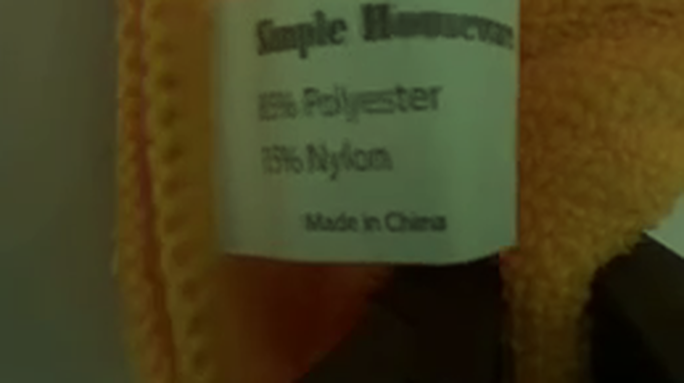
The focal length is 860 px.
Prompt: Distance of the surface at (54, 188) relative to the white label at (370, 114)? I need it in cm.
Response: 3 centimeters

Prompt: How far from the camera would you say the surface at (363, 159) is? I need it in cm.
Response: 8 centimeters

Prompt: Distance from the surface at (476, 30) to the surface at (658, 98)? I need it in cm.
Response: 2 centimeters

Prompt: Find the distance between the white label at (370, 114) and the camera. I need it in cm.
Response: 8 centimeters

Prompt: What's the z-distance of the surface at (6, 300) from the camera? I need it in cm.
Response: 9 centimeters

